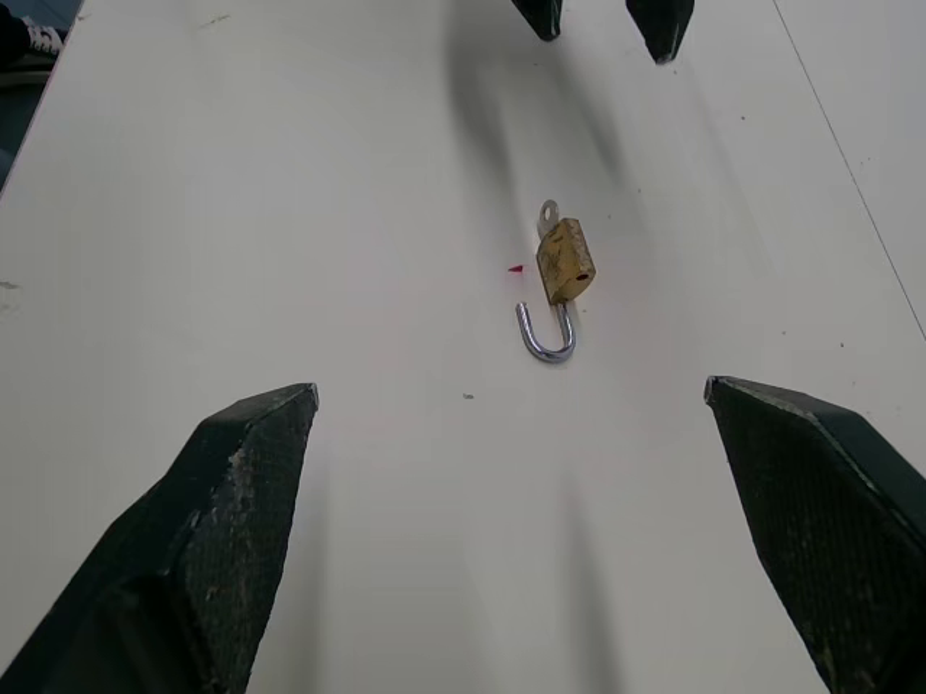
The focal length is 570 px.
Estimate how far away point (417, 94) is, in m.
0.25
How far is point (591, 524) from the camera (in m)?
0.18
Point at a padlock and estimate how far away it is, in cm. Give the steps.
Location: (565, 259)
Opposite edges: (553, 229), (576, 297)
Size in pixels = √((576 − 553)² + (297 − 229)²) = 72 px
Actual size ≈ 2.7 cm
Depth = focal length × actual size ÷ size in pixels = 570 × 2.7 ÷ 72 = 21.4 cm
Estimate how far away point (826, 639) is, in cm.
6.9
